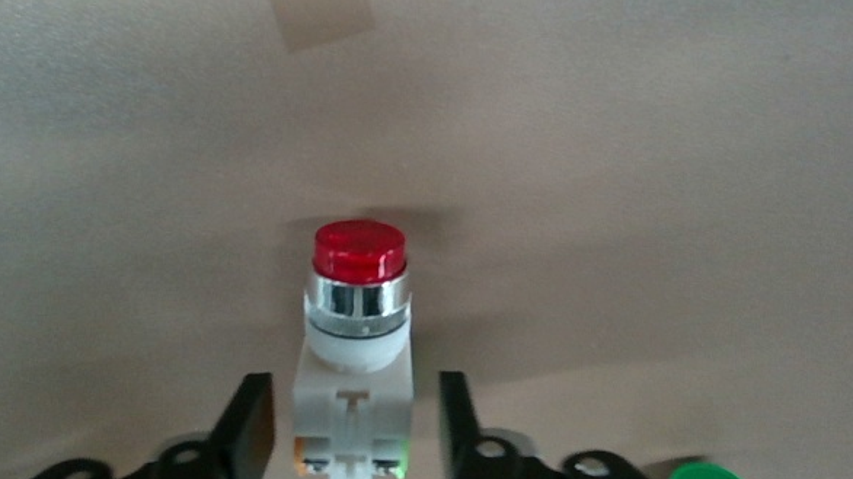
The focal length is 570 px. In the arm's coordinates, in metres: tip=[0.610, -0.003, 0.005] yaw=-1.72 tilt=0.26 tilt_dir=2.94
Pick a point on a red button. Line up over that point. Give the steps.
Red button: at (358, 315)
Where the gripper would land: (356, 403)
Offset right in the image ≈ 0.003 m
Offset up in the image ≈ 0.038 m
Image right, in the arm's axes = (cos(yaw), sin(yaw)) = (cos(-1.72), sin(-1.72)) = (-0.149, -0.989)
Image up, in the arm's axes = (-sin(yaw), cos(yaw)) = (0.989, -0.149)
Move = offset right · image right + offset up · image up = 0.003 · (-0.149, -0.989) + 0.038 · (0.989, -0.149) = (0.037, -0.009) m
Target = tip + move = (0.610, -0.003) + (0.037, -0.009) = (0.647, -0.012) m
Length of the move = √(0.037² + (-0.009)²) = 0.038 m
Lined up to begin with (within 0.02 m)? 0.038 ≥ 0.02, so no
